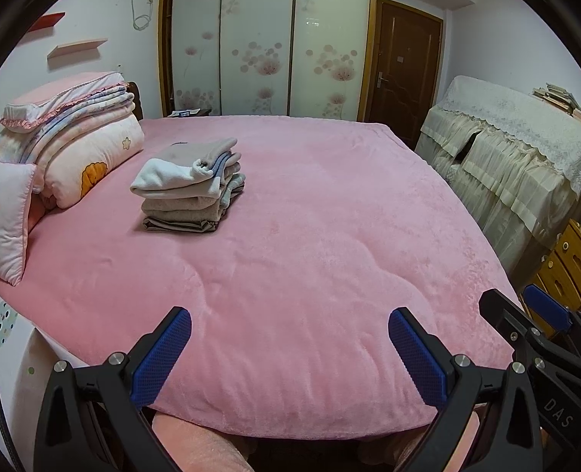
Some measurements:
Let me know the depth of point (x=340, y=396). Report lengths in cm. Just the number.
28.4
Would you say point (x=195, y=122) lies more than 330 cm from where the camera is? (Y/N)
N
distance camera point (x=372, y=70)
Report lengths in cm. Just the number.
223.1
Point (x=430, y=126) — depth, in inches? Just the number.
65.0
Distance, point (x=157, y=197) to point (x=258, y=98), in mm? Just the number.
2072
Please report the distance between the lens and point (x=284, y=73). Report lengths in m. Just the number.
1.901
